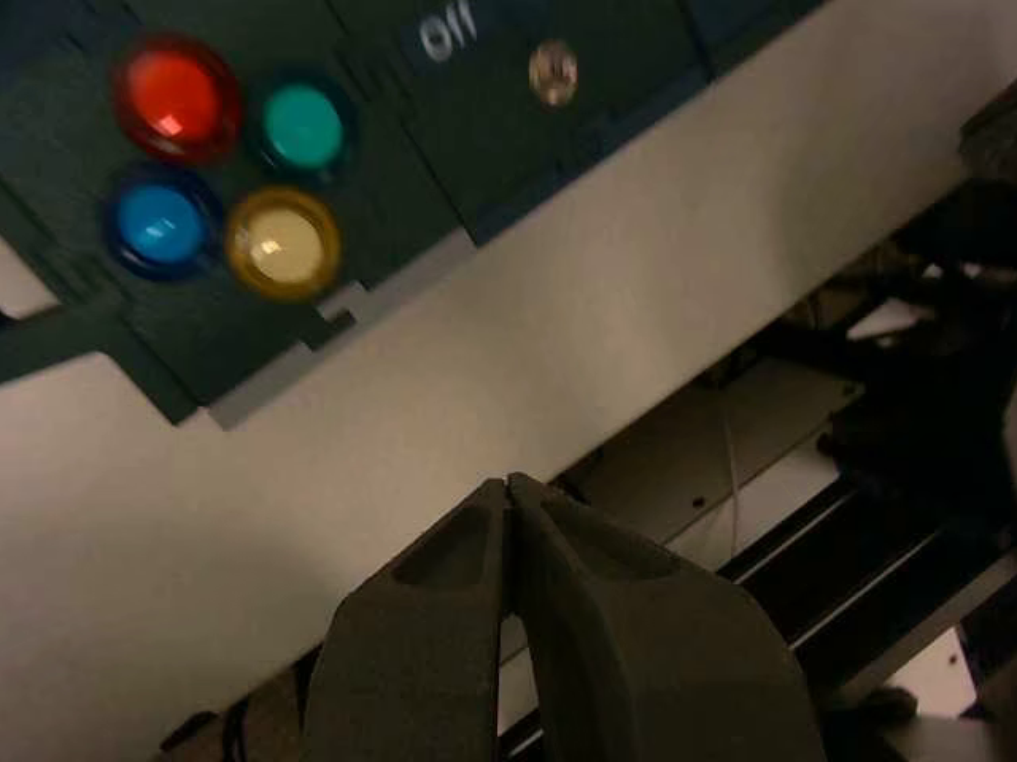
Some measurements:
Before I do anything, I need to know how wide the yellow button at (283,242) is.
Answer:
3.3 centimeters
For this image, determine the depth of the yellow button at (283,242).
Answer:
20.2 centimeters
